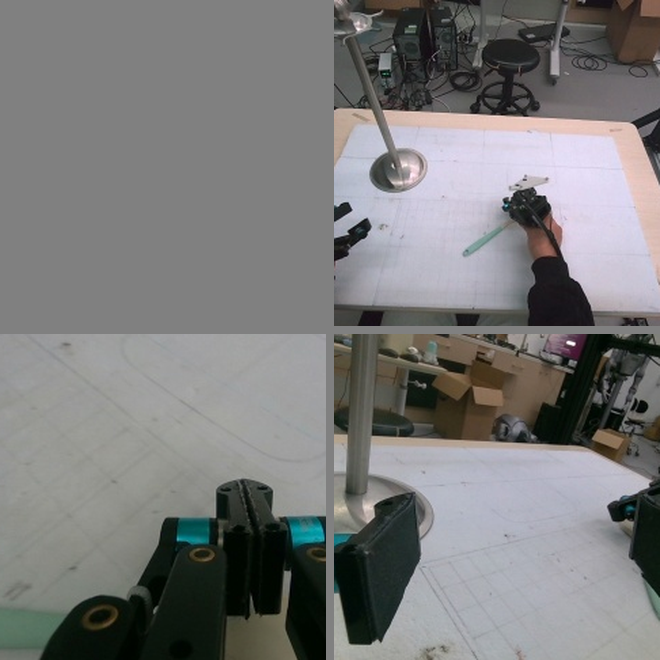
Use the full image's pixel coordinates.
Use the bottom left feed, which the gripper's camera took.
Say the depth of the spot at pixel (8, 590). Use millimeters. The depth is 122 mm.
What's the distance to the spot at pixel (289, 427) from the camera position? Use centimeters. Around 14 cm.
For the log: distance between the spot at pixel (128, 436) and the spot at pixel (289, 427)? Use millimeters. Estimated: 79 mm.
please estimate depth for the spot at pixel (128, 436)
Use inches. Somewhere near 6 in.
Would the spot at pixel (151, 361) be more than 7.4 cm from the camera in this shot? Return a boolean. True
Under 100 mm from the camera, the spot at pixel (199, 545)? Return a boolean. True
